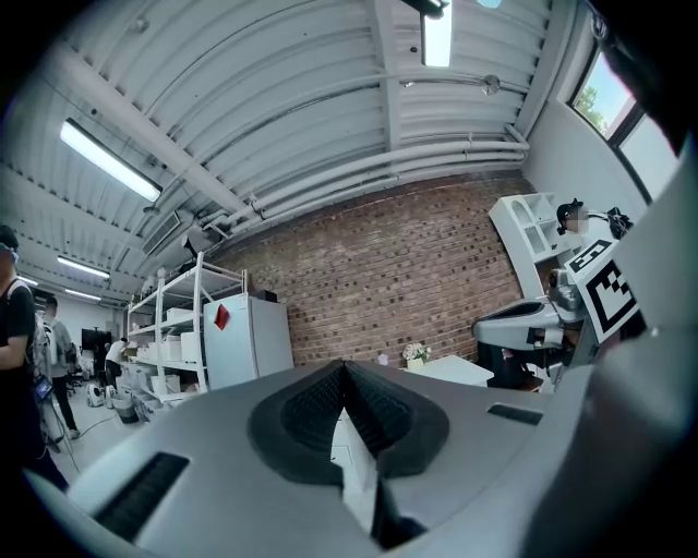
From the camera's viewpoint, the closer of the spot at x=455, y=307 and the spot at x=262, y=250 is the spot at x=455, y=307.
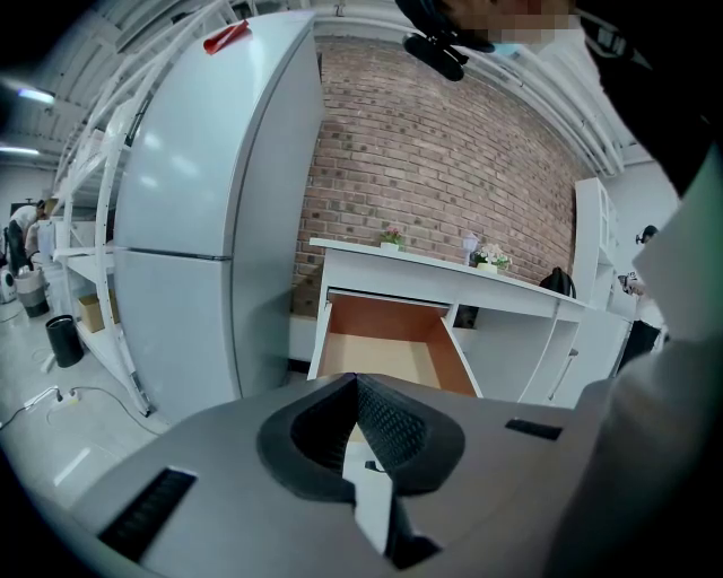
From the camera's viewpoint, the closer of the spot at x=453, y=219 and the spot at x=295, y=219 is the spot at x=295, y=219.
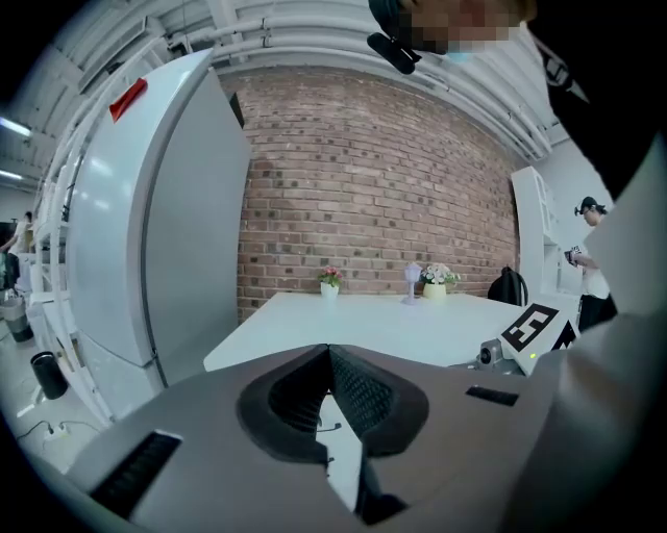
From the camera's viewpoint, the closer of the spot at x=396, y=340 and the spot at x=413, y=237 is the spot at x=396, y=340.
